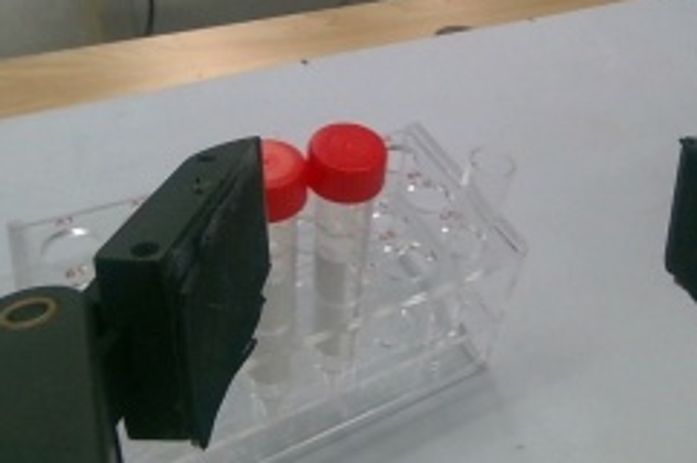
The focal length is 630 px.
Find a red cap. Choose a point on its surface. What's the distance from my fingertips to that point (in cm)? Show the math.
Where the fingertips would meet: at (460, 182), depth ≈ 11.2 cm
Red cap: at (348, 149), depth ≈ 16.2 cm
Ahead = object depth - fingertip depth = 16.2 - 11.2 = 5.0 cm
Right of the fingertips ≈ -2.4 cm
Down from the fingertips ≈ -0.8 cm
Distance = √(ahead² + right² + down²) = √(5.0² + (-2.4)² + (-0.8)²) = 5.6 cm
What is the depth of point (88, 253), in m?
0.199
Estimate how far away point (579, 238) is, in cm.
32.9
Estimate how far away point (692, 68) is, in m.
0.484
